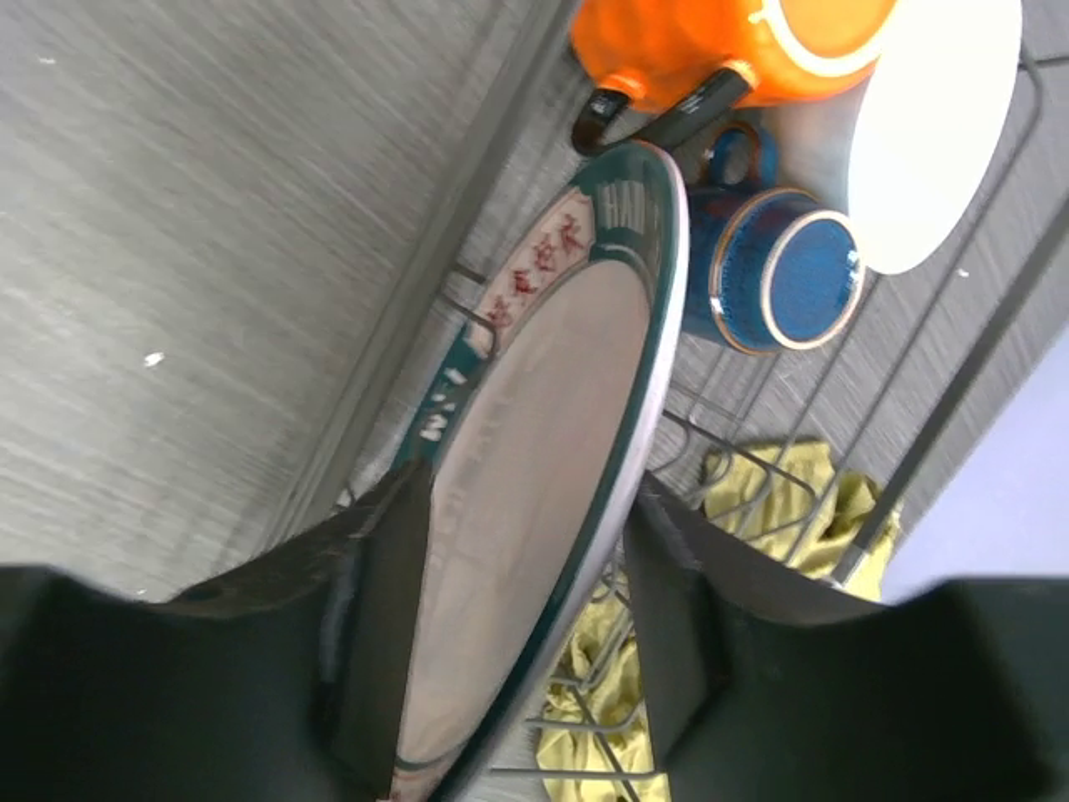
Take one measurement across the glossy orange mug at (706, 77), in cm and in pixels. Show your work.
Physical span ≈ 9.4 cm
Opposite edges: (592, 77), (862, 77)
Span in pixels = 862 − 592 = 270 px
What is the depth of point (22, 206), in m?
0.204
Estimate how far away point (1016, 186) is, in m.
0.445
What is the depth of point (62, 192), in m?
0.207
